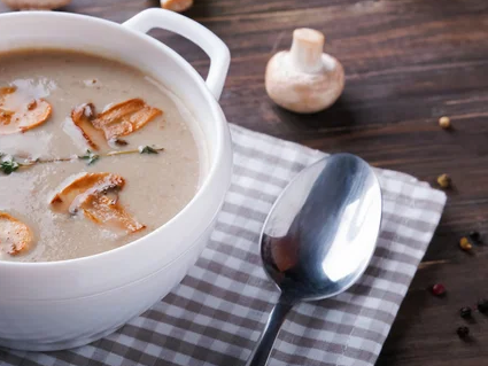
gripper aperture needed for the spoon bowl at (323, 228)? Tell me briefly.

It measures about 42 mm.

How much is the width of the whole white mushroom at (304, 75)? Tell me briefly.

Approximately 34 mm.

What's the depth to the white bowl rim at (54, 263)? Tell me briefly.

The white bowl rim at (54, 263) sits about 419 mm away.

